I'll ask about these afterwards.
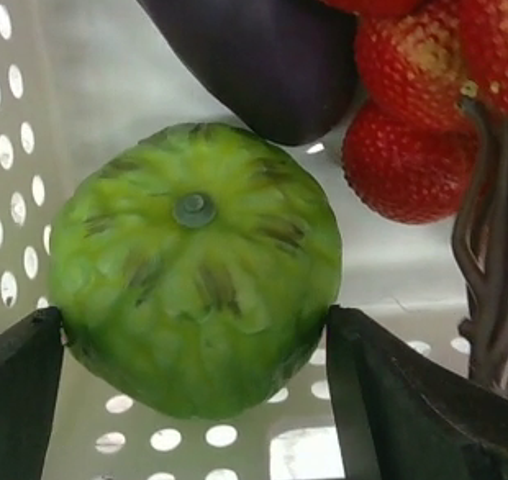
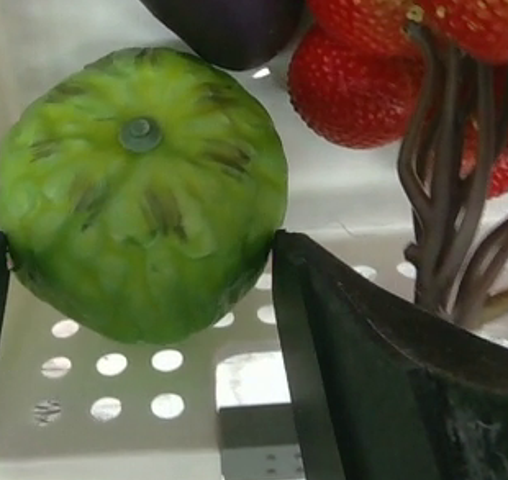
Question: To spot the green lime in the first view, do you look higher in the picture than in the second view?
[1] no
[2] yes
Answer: 1

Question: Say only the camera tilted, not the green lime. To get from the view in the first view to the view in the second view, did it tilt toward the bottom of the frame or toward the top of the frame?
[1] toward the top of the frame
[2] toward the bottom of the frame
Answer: 2

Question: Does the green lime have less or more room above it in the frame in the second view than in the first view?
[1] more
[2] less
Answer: 2

